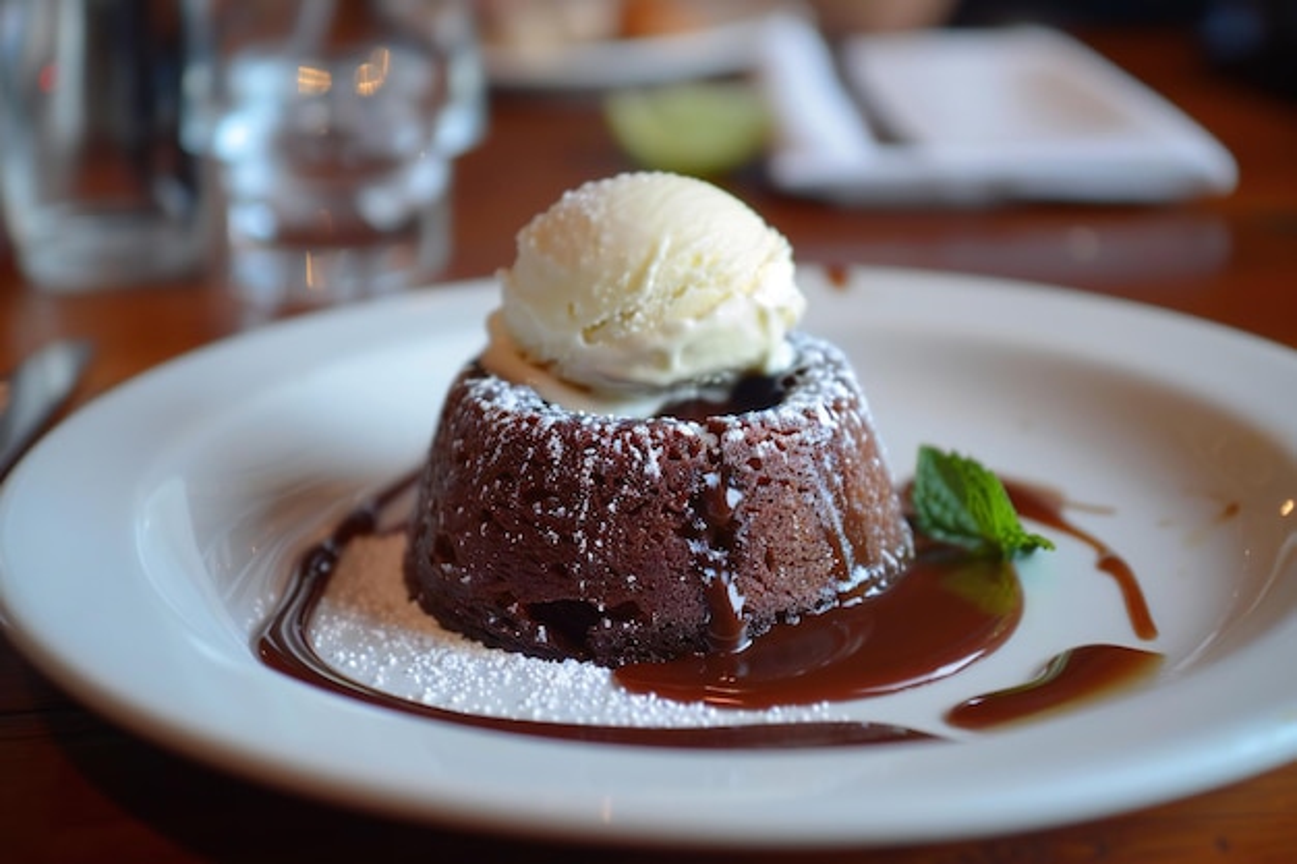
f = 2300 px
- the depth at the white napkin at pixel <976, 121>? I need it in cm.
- ~66.8 cm
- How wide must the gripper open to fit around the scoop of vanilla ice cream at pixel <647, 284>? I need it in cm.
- ~4.7 cm
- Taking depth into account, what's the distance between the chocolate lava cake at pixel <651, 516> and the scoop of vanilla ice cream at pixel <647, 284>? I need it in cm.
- ~3.8 cm
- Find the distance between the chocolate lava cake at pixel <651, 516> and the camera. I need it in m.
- ~0.367 m
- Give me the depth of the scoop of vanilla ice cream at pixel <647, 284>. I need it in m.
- ~0.372 m
